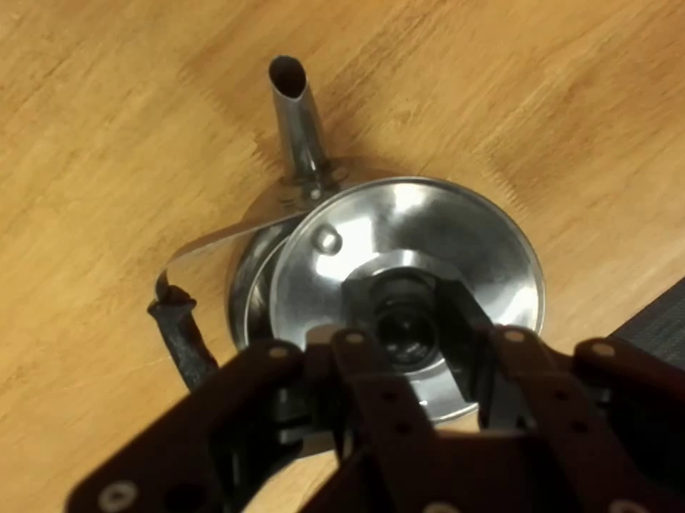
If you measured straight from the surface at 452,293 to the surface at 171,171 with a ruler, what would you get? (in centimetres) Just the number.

15.1

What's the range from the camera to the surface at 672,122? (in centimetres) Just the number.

27.7

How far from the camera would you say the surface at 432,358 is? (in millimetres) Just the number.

174

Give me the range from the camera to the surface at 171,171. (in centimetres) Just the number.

24.5

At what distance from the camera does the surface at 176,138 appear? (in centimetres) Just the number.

24.1

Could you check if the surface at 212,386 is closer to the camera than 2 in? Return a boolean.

false

